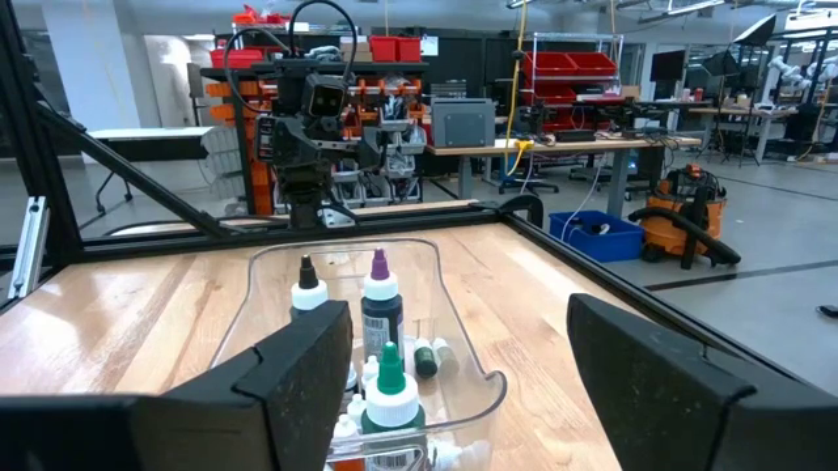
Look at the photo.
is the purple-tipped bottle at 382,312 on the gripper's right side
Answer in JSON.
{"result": false}
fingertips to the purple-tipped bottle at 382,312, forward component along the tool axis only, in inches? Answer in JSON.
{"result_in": 5.9}
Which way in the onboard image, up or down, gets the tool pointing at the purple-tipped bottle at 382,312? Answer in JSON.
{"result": "down"}
